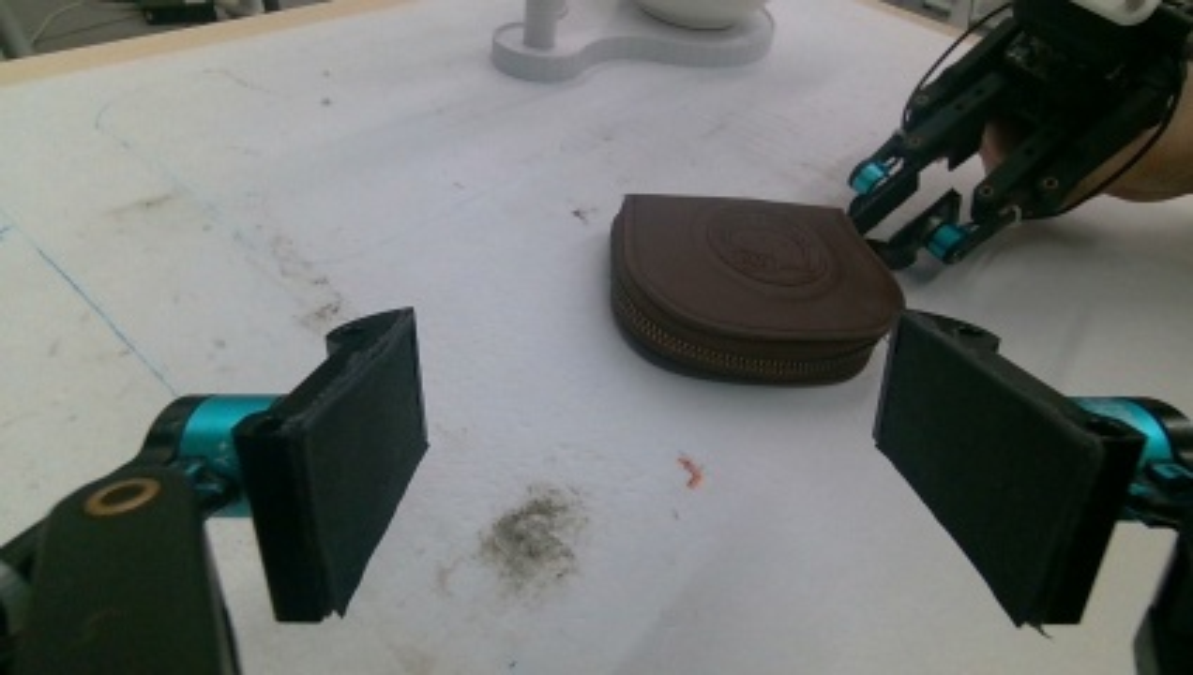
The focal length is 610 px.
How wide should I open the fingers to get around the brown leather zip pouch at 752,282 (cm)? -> 10.9 cm
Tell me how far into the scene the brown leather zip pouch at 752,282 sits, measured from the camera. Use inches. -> 8.5 in
